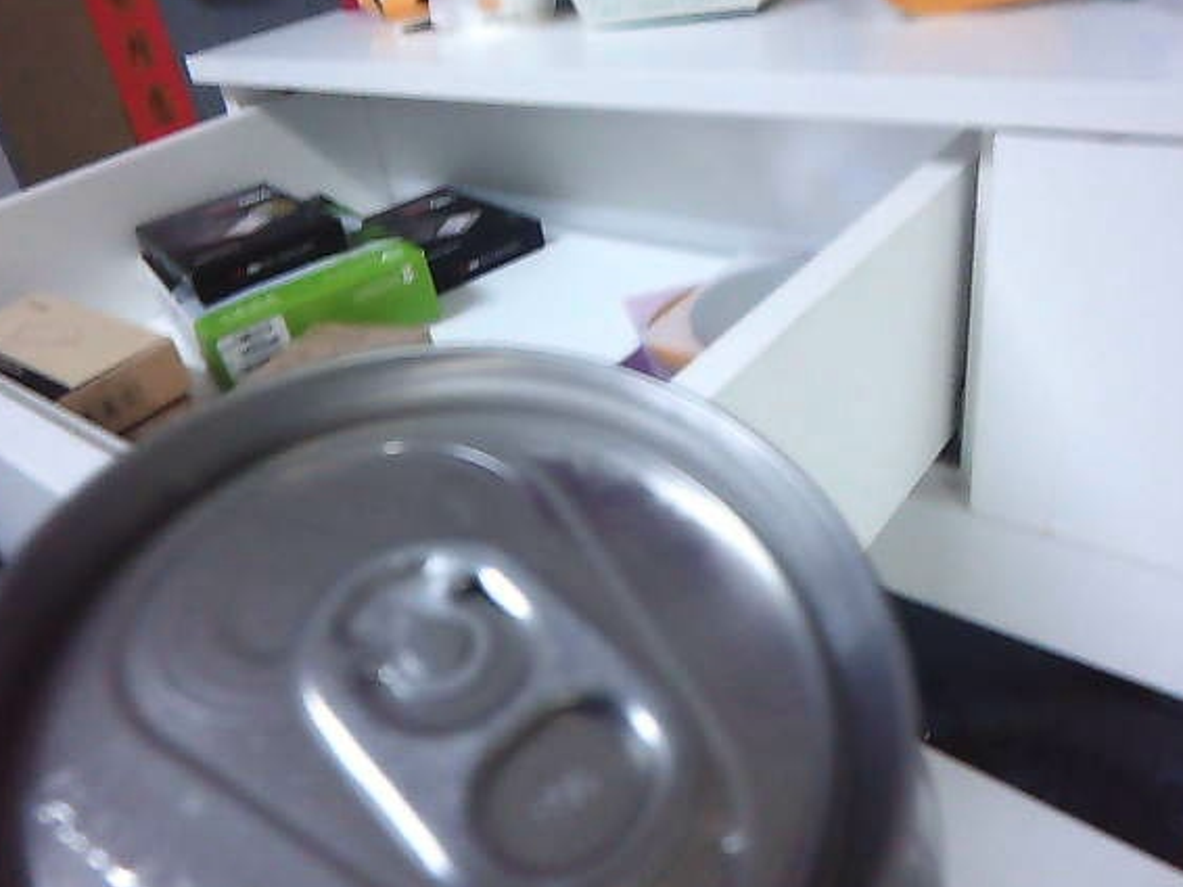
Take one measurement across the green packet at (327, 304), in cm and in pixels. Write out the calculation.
Real span ~ 14.2 cm
Opposite edges: (199, 347), (428, 272)
Span in pixels = sqrt((428 - 199)**2 + (347 - 272)**2) = 241 px
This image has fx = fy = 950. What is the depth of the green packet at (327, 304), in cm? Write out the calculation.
Depth = focal length * real span / span in pixels = 950 * 14.2 / 241 = 56.0 cm
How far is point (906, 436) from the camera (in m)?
0.435
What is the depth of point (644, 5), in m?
0.537
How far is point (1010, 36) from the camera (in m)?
0.409
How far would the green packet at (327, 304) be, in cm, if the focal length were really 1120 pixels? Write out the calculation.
Depth = focal length * real span / span in pixels = 1120 * 14.2 / 241 = 66.0 cm
